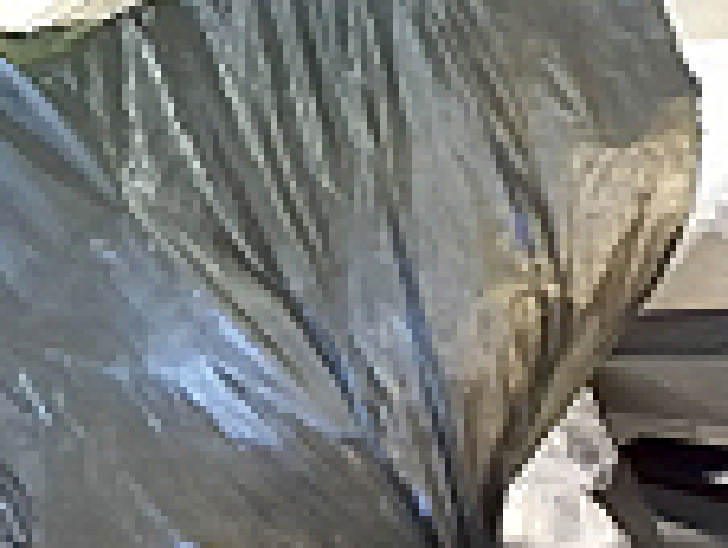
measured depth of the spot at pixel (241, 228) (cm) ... 12.9
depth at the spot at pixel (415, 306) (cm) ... 12.3
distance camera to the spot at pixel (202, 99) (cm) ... 13.7
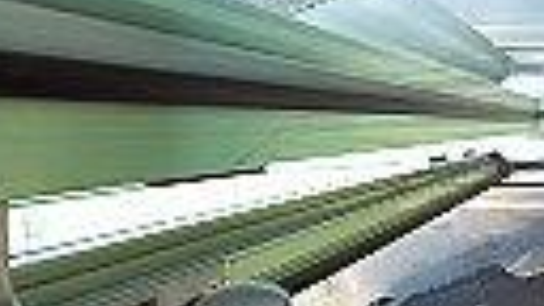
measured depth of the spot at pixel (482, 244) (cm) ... 93.0
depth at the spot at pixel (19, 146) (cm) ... 17.5
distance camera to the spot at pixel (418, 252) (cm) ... 103.8
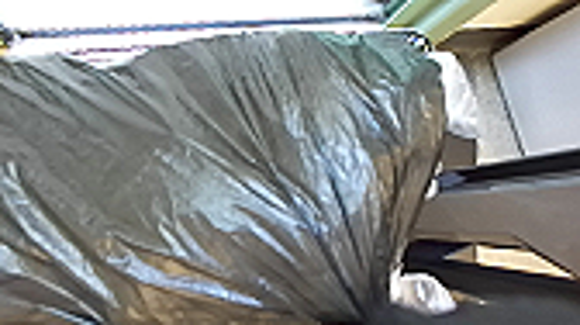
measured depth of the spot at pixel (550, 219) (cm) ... 18.8
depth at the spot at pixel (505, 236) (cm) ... 20.9
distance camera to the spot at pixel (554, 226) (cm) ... 18.8
